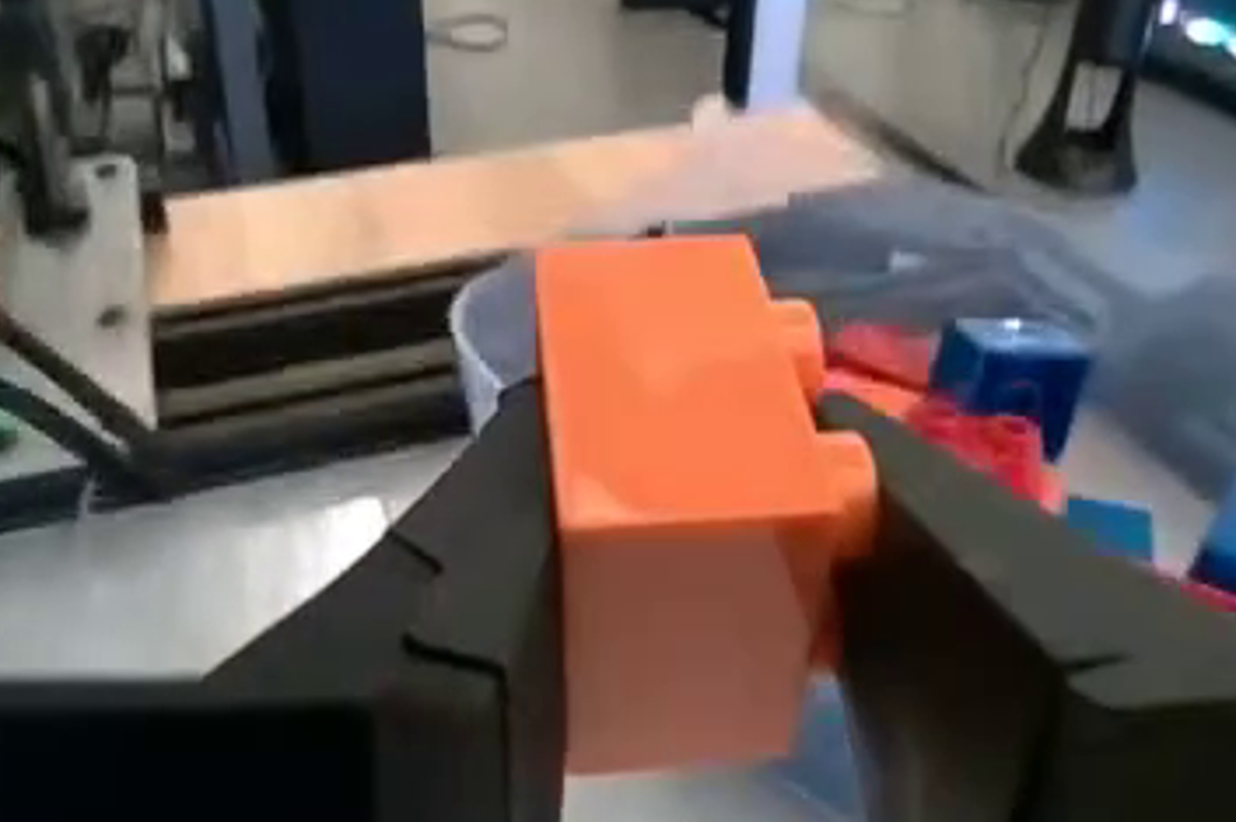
Q1. Does the orange studded brick fit in 40 millimeters of space side to side? Return a boolean.
A1. True

Q2. Whats the length of the orange studded brick
Tell me briefly.
A2. Maybe 45 millimeters.

Q3. i need the depth for the orange studded brick
Tell me briefly.
A3. That's 80 millimeters.

